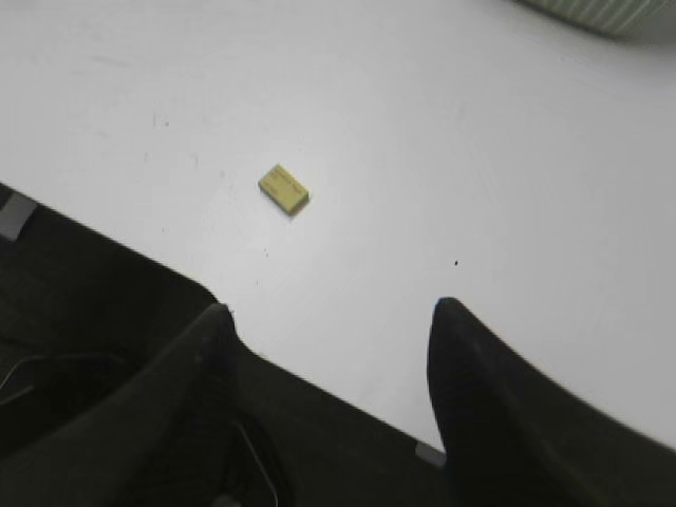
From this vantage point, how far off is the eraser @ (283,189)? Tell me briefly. In camera coordinates, the eraser @ (283,189) has a depth of 368 millimetres.
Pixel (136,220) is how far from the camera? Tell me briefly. The range from the camera to pixel (136,220) is 372 millimetres.
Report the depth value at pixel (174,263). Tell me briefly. Pixel (174,263) has a depth from the camera of 362 millimetres.
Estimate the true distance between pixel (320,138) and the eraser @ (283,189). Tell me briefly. Measured point to point, pixel (320,138) and the eraser @ (283,189) are 54 millimetres apart.
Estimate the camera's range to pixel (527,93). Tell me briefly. Measured from the camera, pixel (527,93) is 409 millimetres away.
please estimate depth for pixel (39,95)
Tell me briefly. The distance between the lens and pixel (39,95) is 401 millimetres.
